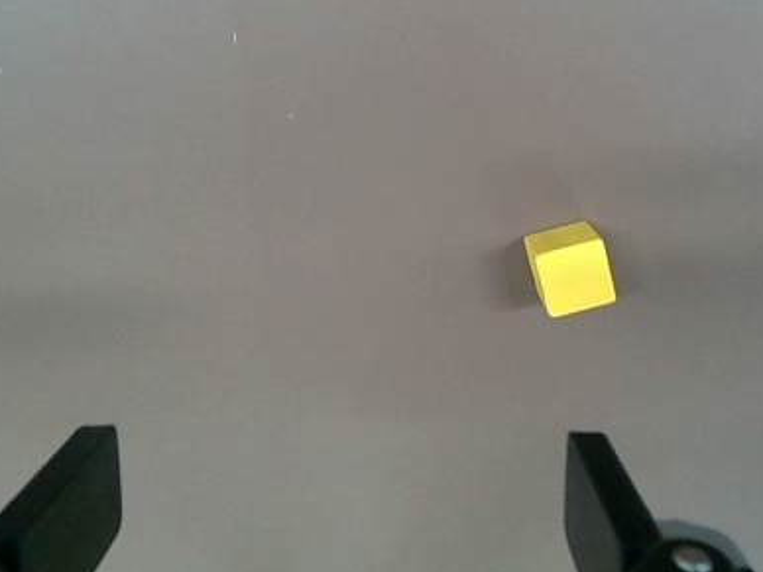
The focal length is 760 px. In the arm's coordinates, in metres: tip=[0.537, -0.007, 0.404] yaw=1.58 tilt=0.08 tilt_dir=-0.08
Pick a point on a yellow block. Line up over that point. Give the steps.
Yellow block: at (567, 258)
Going straight down, the gripper lands at: (383, 151)
Offset right in the picture ≈ 0.125 m
Offset up in the picture ≈ -0.069 m
Picture right, in the arm's axes = (cos(yaw), sin(yaw)) = (cos(1.58), sin(1.58)) = (-0.009, 1.000)
Picture up, in the arm's axes = (-sin(yaw), cos(yaw)) = (-1.000, -0.009)
Move = offset right × picture right + offset up × picture up = 0.125 × (-0.009, 1.000) + (-0.069) × (-1.000, -0.009) = (0.068, 0.126) m
Target = tip + move = (0.537, -0.007) + (0.068, 0.126) = (0.605, 0.119) m
Distance to move = √(0.068² + 0.126²) = 0.143 m
Lined up before moving (within 0.02 m)? 0.143 ≥ 0.02, so no
